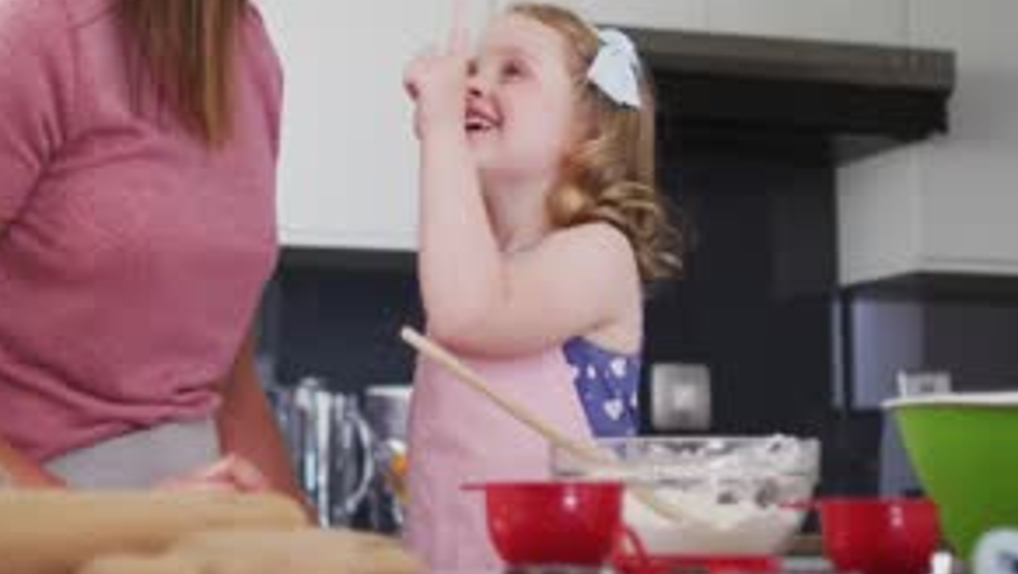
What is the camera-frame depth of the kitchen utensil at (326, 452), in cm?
307.0
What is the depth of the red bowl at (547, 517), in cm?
81.3
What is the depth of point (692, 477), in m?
0.964
